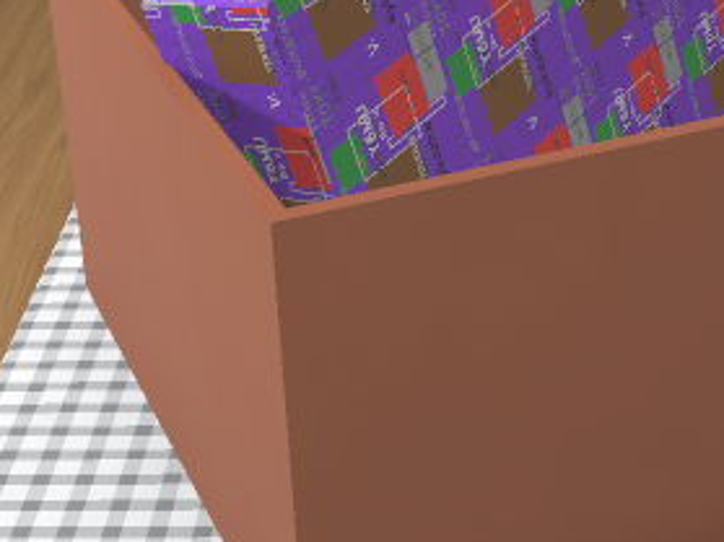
**Question:** Estimate how far from the lens the spot at pixel 387,307 is. (in cm) Tell me briefly.
**Answer:** About 56.0 cm from the camera.

**Question:** Out of the spot at pixel 416,79 and the spot at pixel 112,252, which is closer in? Tell me briefly.
**Answer:** The spot at pixel 416,79, I think.

**Question:** Which is closer: the spot at pixel 89,411, the spot at pixel 429,278? Answer in a sentence.
**Answer:** The nearer one is the spot at pixel 429,278.

